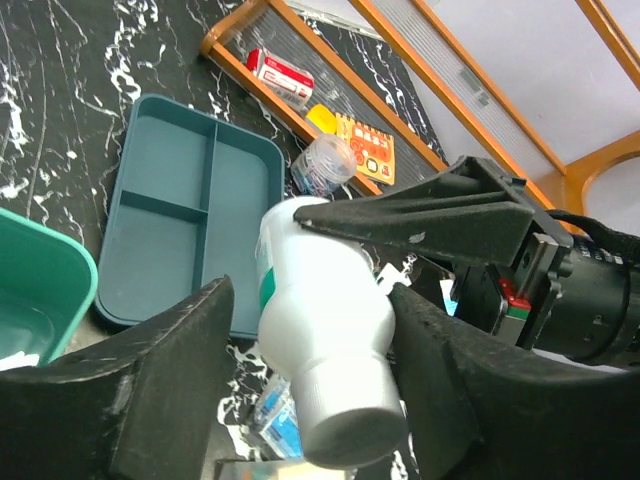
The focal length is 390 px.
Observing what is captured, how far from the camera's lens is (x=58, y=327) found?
0.269m

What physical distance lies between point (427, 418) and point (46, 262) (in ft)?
0.659

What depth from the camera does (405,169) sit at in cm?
59.8

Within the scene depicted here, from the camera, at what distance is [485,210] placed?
133mm

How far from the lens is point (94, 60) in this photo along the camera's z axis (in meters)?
0.368

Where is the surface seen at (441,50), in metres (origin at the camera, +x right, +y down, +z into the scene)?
(0.160, -0.239, 0.484)

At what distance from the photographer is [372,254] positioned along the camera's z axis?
49.5cm

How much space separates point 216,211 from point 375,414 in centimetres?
31.5

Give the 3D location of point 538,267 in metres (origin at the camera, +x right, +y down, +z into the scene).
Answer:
(0.081, 0.009, 0.139)

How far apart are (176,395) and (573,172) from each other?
0.628 meters

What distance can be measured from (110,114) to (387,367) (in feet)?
1.173

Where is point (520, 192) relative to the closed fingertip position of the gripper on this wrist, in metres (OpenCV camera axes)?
(0.099, -0.042, 0.033)

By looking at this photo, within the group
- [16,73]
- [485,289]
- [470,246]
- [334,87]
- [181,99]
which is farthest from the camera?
[334,87]

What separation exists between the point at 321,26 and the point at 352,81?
0.441 feet

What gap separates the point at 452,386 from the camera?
8.2cm

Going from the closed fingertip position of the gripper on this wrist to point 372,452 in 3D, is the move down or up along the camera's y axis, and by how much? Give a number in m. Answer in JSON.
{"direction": "down", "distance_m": 0.037}

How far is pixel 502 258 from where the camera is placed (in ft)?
0.452

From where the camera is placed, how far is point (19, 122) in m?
0.308

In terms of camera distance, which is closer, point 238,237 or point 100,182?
point 100,182

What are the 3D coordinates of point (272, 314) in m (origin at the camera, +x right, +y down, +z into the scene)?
(-0.012, 0.022, 0.118)

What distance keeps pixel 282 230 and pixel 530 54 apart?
69.1 centimetres

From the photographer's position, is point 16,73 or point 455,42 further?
point 455,42

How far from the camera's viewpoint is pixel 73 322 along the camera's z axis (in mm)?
173

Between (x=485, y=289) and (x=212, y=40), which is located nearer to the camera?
(x=485, y=289)

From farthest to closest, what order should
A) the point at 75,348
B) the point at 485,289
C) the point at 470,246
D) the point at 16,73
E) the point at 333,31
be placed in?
the point at 333,31 → the point at 16,73 → the point at 75,348 → the point at 485,289 → the point at 470,246

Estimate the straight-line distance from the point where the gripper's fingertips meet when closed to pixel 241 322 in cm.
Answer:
22.0

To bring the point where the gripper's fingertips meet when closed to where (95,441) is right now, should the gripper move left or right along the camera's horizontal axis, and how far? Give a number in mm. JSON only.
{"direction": "left", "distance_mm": 33}
